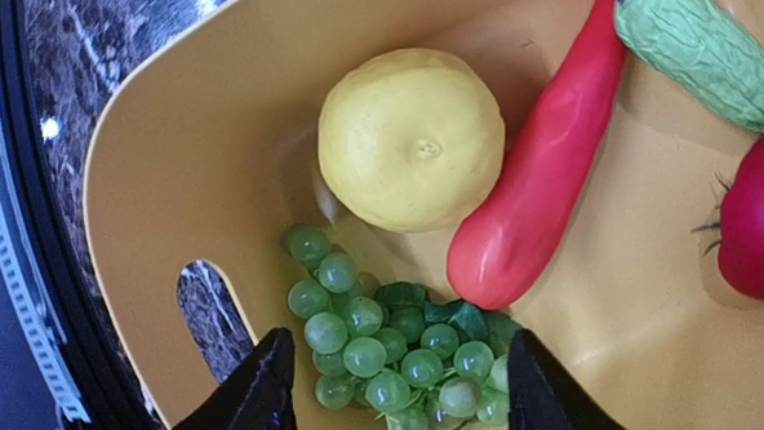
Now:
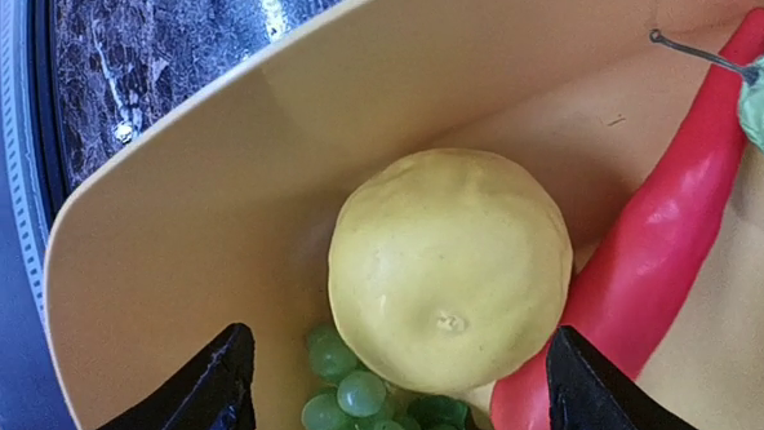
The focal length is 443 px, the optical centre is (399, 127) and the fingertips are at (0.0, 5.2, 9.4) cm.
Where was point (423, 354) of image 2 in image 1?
[409, 180]
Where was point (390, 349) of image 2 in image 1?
[380, 182]
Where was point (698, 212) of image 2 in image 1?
[591, 95]
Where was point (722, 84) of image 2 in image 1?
[603, 8]
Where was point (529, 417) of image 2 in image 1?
[483, 253]
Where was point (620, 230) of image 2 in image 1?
[536, 114]
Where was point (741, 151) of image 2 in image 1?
[623, 59]
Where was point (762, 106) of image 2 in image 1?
[630, 17]
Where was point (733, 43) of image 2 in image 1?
out of view
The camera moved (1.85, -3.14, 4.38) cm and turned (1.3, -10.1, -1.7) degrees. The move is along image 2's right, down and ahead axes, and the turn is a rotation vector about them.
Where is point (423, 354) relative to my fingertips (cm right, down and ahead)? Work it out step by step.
Match in image 1: (409, 180)
Lens distortion: too large to triangulate
Estimated depth ≈ 10.0 cm
Right of the camera ≈ 0.6 cm
Down from the camera ≈ 5.6 cm
From the fingertips = (right, down, depth) - fingertips = (0.6, 5.6, 10.0) - (0.0, 5.2, 9.4) = (0.6, 0.4, 0.6) cm
Is that point where the fingertips would close? yes
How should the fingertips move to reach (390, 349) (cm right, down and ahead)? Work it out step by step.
Match in image 1: (380, 182)
Lens distortion: too large to triangulate
Estimated depth ≈ 10.2 cm
Right of the camera ≈ -0.2 cm
Down from the camera ≈ 5.6 cm
From the fingertips = (right, down, depth) - fingertips = (-0.2, 5.6, 10.2) - (0.0, 5.2, 9.4) = (-0.2, 0.4, 0.8) cm
Is that point where the fingertips would close? maybe
